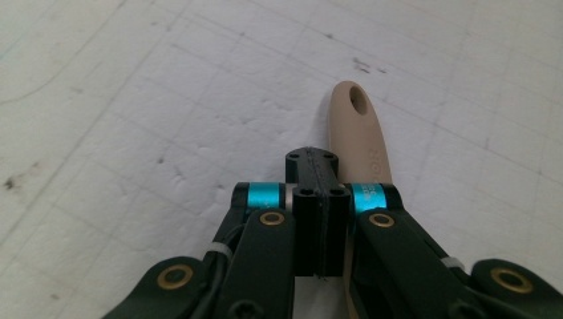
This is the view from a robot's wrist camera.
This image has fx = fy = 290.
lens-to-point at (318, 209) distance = 7.5 cm.
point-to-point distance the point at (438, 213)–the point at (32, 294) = 14.6 cm.
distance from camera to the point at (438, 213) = 11.3 cm.
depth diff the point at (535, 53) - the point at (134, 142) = 2.9 cm.
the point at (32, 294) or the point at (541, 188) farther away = The point at (541, 188).
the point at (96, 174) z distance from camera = 10.7 cm.
